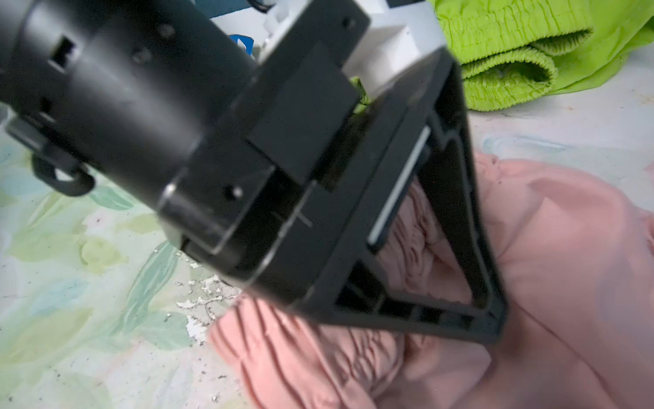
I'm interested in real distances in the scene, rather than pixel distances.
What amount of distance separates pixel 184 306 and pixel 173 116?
0.156 metres

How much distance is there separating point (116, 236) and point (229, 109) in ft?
0.660

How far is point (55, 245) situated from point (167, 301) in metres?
0.102

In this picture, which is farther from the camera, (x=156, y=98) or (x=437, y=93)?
(x=437, y=93)

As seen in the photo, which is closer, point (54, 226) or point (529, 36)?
point (54, 226)

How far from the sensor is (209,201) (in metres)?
0.060

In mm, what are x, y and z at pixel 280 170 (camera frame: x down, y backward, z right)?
(-7, -66, -10)

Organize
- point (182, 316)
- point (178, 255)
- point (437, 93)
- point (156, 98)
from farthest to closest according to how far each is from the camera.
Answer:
point (178, 255), point (182, 316), point (437, 93), point (156, 98)

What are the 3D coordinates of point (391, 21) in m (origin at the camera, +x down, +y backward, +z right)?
(-0.053, -0.098, 0.019)

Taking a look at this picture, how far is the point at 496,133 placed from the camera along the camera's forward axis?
0.276 meters

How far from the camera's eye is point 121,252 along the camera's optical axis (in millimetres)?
200

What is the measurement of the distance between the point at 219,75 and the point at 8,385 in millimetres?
222

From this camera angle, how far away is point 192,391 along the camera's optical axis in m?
0.156

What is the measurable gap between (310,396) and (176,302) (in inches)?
5.43

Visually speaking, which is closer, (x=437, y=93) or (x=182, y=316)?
(x=437, y=93)

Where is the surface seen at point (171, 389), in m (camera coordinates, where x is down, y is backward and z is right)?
(0.098, -0.156, -0.089)

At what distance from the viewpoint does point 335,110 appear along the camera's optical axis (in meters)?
0.076

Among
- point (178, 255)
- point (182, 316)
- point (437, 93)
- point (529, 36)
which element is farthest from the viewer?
point (529, 36)

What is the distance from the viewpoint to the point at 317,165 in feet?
0.232

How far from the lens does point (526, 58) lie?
26.0cm

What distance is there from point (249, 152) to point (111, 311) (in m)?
0.183

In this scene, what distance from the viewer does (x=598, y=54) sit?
0.994ft

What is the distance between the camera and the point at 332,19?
0.077 metres
